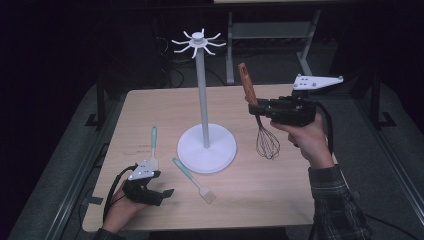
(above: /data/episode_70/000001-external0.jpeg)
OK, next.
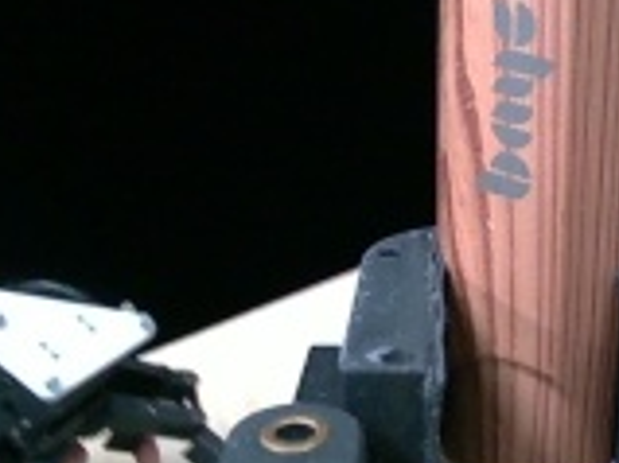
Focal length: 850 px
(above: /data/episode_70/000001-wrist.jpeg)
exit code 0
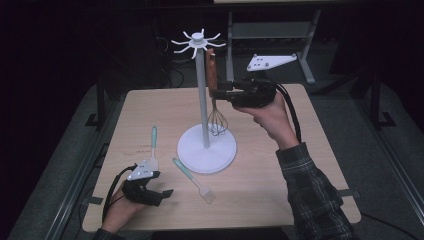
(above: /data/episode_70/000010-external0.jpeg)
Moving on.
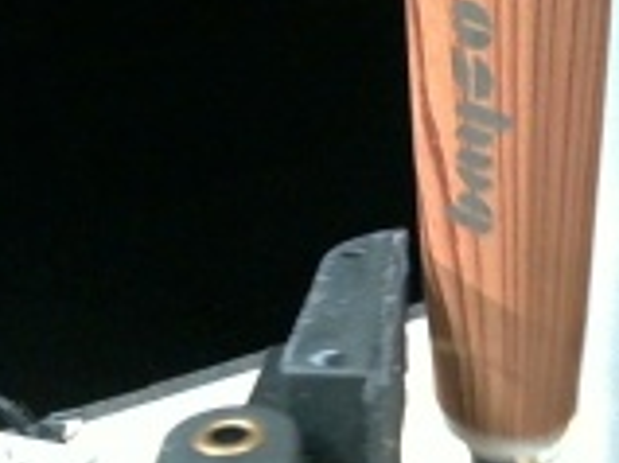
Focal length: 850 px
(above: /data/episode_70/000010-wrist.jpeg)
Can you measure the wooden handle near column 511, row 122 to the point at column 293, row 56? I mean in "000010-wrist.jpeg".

Roughly 1.089 m

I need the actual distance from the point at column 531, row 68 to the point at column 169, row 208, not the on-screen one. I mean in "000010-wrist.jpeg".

Roughly 1.154 m

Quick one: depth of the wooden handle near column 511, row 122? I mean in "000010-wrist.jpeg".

Roughly 0.086 m

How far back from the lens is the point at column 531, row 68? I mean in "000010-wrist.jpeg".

Roughly 0.084 m

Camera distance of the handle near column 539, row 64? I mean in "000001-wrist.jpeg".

Roughly 0.085 m

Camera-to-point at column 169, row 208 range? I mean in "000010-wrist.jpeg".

Roughly 1.219 m

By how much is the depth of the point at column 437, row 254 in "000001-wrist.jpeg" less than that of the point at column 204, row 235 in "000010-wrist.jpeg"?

1.154 m

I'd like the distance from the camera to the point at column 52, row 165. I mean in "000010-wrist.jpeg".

Roughly 1.150 m

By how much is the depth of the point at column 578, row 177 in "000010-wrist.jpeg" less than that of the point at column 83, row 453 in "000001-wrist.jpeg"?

0.371 m

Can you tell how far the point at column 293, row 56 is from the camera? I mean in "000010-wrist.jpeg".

Roughly 1.152 m

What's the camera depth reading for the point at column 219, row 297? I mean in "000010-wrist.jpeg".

Roughly 1.309 m

